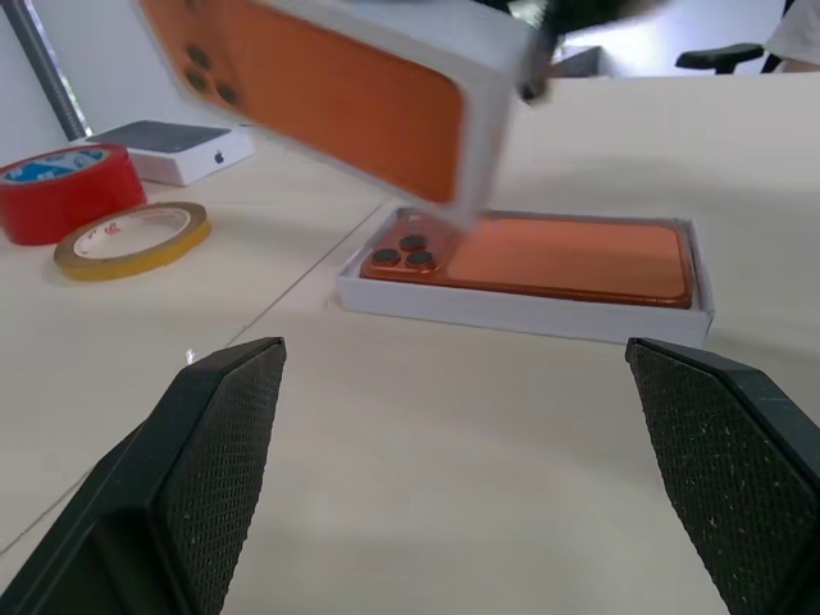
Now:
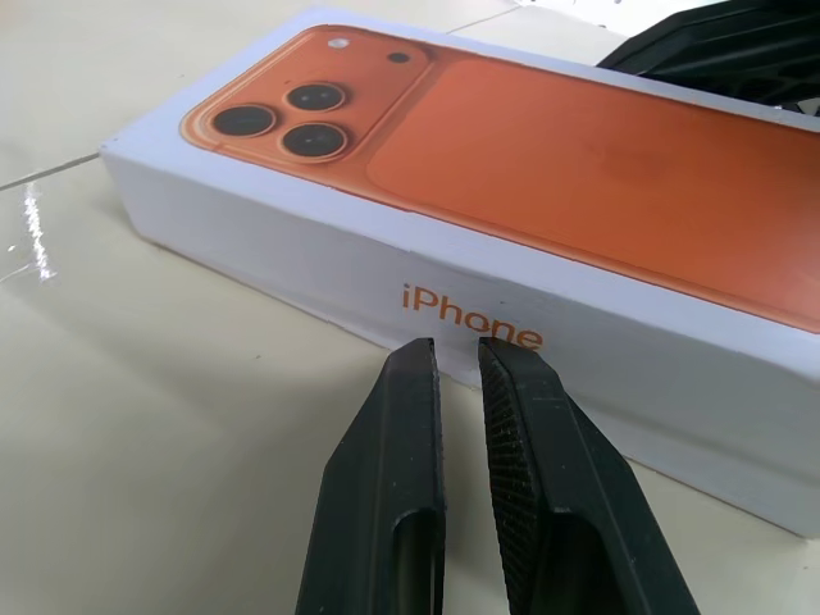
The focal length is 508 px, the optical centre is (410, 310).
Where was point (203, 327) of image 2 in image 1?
[408, 323]
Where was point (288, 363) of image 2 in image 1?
[453, 327]
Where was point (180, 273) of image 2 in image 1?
[386, 305]
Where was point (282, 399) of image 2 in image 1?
[456, 340]
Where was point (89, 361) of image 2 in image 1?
[367, 346]
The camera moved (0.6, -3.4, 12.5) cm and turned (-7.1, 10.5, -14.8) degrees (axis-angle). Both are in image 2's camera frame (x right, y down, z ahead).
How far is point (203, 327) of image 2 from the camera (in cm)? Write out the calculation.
In image 1: (408, 323)
Lens distortion: small
Without the rotation = (408, 323) rotated by (7.1, -10.5, 14.8) degrees = (319, 247)
Shift in x = 319 - 203 = 116 px
Pixels from centre = 319 - 410 = -91 px
Depth = (focal length * move right - pixels from centre * move ahead) / shift = (508 * 0.6 - (-91) * 12.5) / 116 = (304.8 - (-1137.5)) / 116 = 1442.3 / 116 = 12.4 cm
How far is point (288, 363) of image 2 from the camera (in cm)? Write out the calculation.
In image 1: (453, 327)
Lens distortion: small
Without the rotation = (453, 327) rotated by (7.1, -10.5, 14.8) degrees = (363, 263)
Shift in y = 263 - 363 = -100 px
Pixels from centre = 263 - 310 = -47 px
Depth = (focal length * move down - pixels from centre * move ahead) / shift = (508 * (-3.4) - (-47) * 12.5) / (-100) = (-1727.2 - (-587.5)) / (-100) = -1139.7 / (-100) = 11.4 cm
